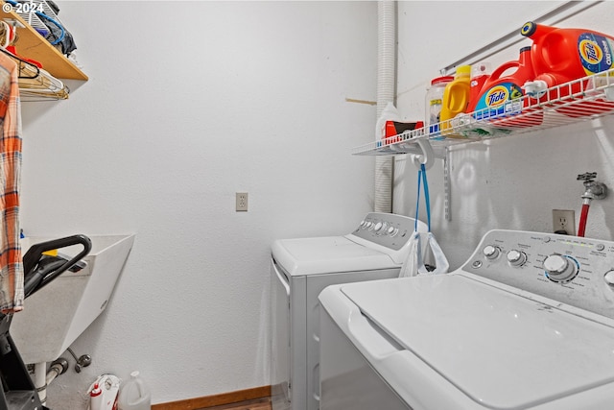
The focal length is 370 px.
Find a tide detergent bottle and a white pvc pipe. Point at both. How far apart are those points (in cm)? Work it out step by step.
Tide detergent bottle: pixel (507, 95), depth ≈ 114.4 cm
White pvc pipe: pixel (40, 380), depth ≈ 156.4 cm
Gap across the image ≈ 202.7 cm
Depth gap = 156.4 - 114.4 = 42.0 cm
Total distance = √(gap across the image² + depth gap²) = √(202.7² + 42.0²) = 207.0 cm
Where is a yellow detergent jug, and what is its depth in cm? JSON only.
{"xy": [456, 96], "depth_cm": 140.5}
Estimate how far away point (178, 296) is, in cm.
203.9
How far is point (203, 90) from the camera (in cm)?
205.9
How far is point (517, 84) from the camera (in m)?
1.141
